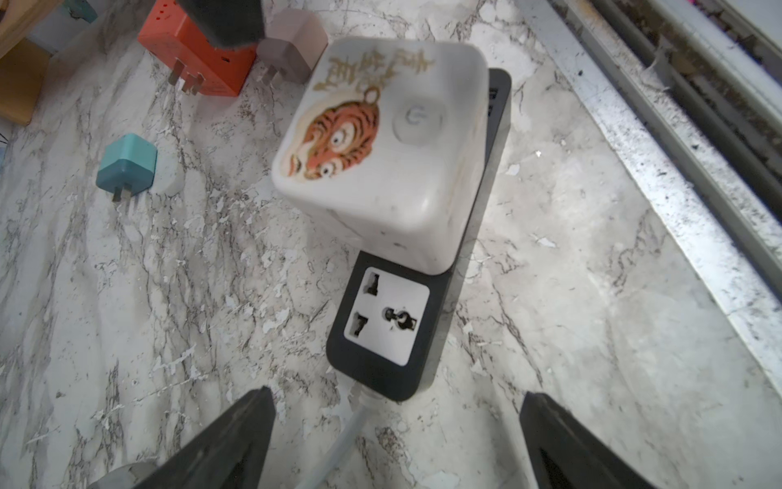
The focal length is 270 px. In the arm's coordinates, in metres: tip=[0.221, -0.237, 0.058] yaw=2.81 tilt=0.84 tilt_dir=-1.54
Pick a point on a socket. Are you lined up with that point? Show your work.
Socket: pixel (389, 304)
Spot straight below the gripper: (414, 393)
Offset right in the image: about -0.011 m
Offset up in the image: about 0.034 m
Image right, in the arm's axes = (cos(yaw), sin(yaw)) = (cos(2.81), sin(2.81)) = (-0.946, 0.326)
Image up, in the arm's axes = (-sin(yaw), cos(yaw)) = (-0.326, -0.946)
Move = offset right * image right + offset up * image up = -0.011 * (-0.946, 0.326) + 0.034 * (-0.326, -0.946) = (-0.001, -0.036) m
Goal = tip + move = (0.221, -0.237) + (-0.001, -0.036) = (0.220, -0.273) m
Distance to move = sqrt((-0.001)^2 + (-0.036)^2) = 0.036 m
Lined up (within 0.02 m)? 0.036 >= 0.02, so no
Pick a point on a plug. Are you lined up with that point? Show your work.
Plug: pixel (291, 48)
Spot straight below the gripper: (414, 393)
Offset right in the image: about -0.094 m
Offset up in the image: about 0.224 m
Image right, in the arm's axes = (cos(yaw), sin(yaw)) = (cos(2.81), sin(2.81)) = (-0.946, 0.326)
Image up, in the arm's axes = (-sin(yaw), cos(yaw)) = (-0.326, -0.946)
Move = offset right * image right + offset up * image up = -0.094 * (-0.946, 0.326) + 0.224 * (-0.326, -0.946) = (0.016, -0.243) m
Goal = tip + move = (0.221, -0.237) + (0.016, -0.243) = (0.237, -0.480) m
Distance to move = sqrt(0.016^2 + (-0.243)^2) = 0.244 m
Lined up (within 0.02 m)? 0.244 >= 0.02, so no
